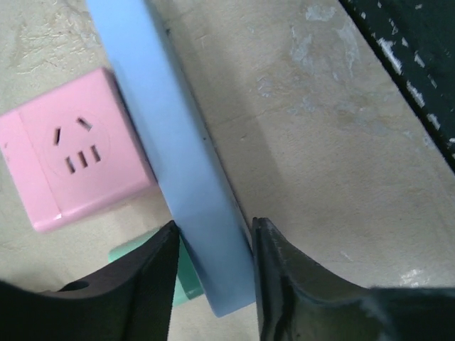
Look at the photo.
1. Looking at the pink socket cube, how wide is it?
(A) 3 centimeters (B) 6 centimeters (C) 4 centimeters
B
